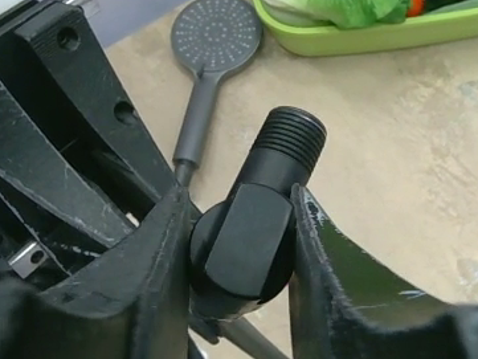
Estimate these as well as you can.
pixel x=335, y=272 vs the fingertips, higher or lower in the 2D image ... lower
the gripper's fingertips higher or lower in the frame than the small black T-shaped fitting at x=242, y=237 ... higher
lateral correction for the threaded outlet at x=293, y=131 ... right
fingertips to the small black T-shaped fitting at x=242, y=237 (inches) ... 1.1
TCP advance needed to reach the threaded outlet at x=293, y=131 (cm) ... 1.3
